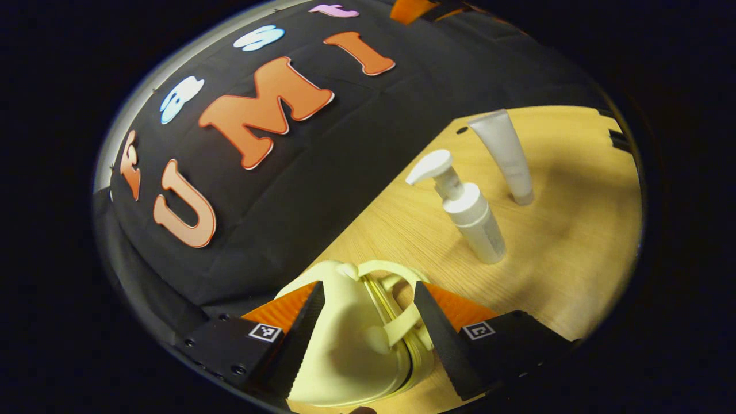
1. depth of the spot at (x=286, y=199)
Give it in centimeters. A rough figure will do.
It's about 57 cm away.
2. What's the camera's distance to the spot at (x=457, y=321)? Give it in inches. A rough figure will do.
Its depth is about 3 in.
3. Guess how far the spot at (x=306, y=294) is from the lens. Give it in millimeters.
Depth: 118 mm.
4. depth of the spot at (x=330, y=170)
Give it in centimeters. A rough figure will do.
Looks like 59 cm.
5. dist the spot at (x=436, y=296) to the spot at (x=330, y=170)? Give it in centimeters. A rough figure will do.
That's roughly 55 cm.
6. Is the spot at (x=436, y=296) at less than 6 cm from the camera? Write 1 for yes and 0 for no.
0
